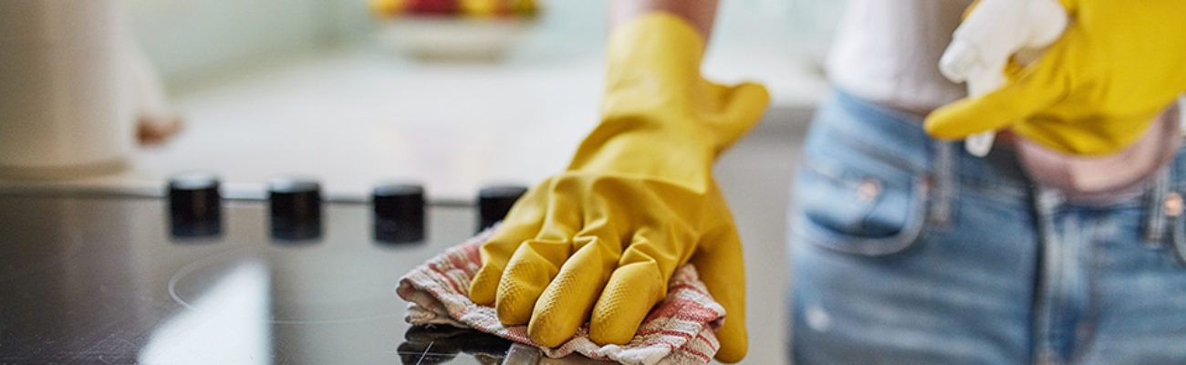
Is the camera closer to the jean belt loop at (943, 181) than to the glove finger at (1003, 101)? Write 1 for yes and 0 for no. 0
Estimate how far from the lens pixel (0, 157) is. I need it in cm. It's about 99.6 cm away.
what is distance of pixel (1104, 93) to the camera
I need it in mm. 879 mm from the camera.
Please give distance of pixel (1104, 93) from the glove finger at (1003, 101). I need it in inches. About 3.1 in, straight-line.
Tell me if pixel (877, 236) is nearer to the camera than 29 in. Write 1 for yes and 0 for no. 0
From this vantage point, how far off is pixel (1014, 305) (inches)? Maybe 42.0 in.
